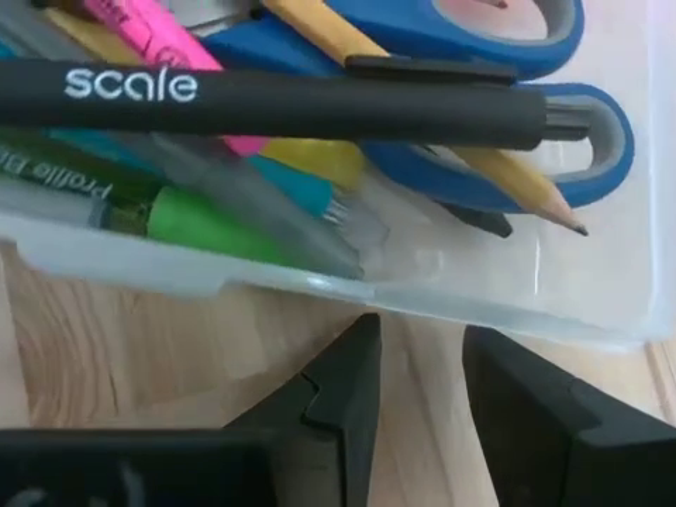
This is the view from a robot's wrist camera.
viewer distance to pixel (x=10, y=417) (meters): 0.086
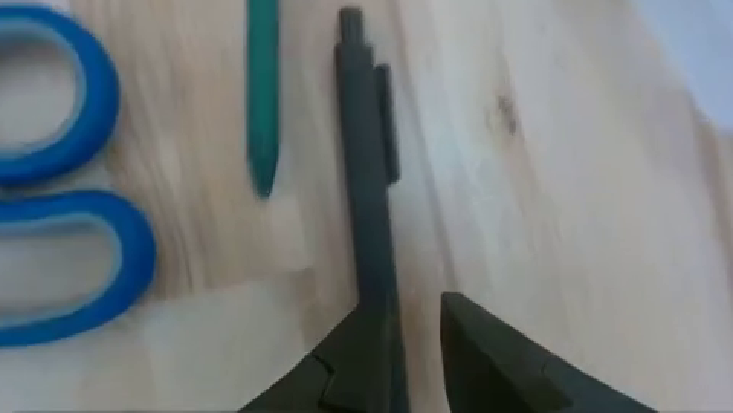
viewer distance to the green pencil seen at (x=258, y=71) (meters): 0.123
